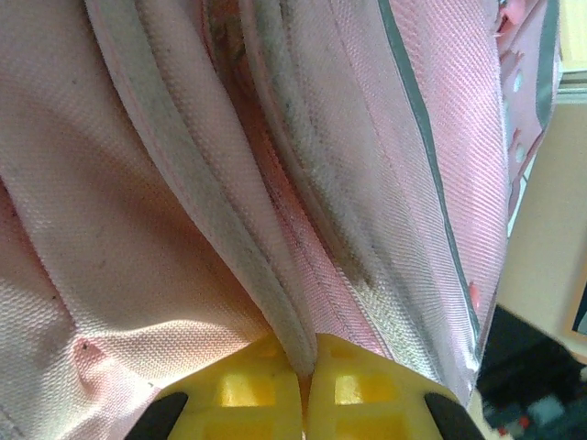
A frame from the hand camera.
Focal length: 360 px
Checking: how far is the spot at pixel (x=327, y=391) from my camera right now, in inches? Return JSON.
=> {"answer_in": 2.6}
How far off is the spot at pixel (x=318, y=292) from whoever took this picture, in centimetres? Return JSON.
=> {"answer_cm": 10.1}
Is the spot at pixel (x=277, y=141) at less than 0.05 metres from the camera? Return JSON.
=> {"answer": false}
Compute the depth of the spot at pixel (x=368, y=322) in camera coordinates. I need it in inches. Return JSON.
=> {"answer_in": 4.1}
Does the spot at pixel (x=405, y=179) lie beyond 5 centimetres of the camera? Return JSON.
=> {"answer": true}
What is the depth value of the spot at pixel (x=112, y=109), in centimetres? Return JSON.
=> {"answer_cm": 6.9}
